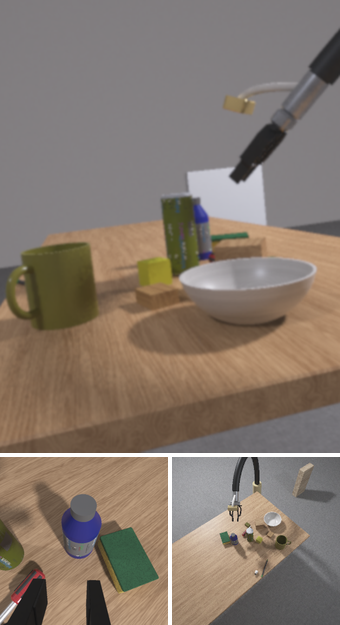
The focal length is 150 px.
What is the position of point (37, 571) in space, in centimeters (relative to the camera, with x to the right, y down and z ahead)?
(-7.1, 4.7, 23.5)

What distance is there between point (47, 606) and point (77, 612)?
47 mm

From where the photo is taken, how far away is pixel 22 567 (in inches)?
10.16

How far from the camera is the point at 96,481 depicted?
34.8cm

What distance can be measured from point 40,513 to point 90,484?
0.422 feet

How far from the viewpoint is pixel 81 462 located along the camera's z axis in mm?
368

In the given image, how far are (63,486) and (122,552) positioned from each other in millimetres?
193

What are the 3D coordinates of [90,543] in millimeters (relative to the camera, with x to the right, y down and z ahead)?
(9, 4, 218)

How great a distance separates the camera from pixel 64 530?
198mm

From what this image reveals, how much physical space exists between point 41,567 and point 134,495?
0.25 m

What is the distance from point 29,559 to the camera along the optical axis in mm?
264

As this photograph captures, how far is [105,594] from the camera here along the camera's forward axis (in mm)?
251

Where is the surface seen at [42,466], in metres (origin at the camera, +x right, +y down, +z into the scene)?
(-0.097, -0.173, 0.354)

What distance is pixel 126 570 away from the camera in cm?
23.7

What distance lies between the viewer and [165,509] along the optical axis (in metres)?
0.33

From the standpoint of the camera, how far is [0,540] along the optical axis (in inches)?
7.08
